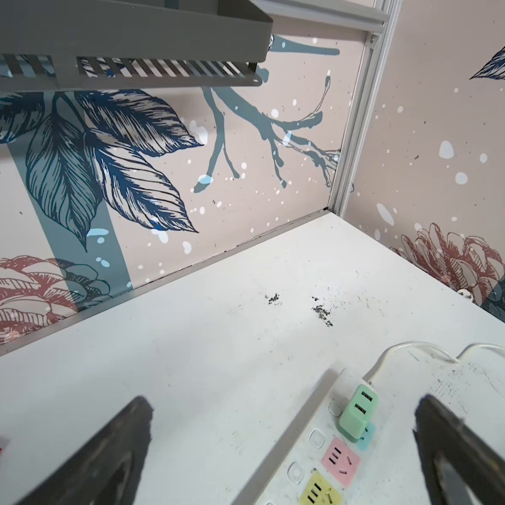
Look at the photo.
To shove the green plug toward the middle of the image, which side of it do you press on, left or right?
right
If this photo were mirrored left to right, would the green plug end up on the right half?
no
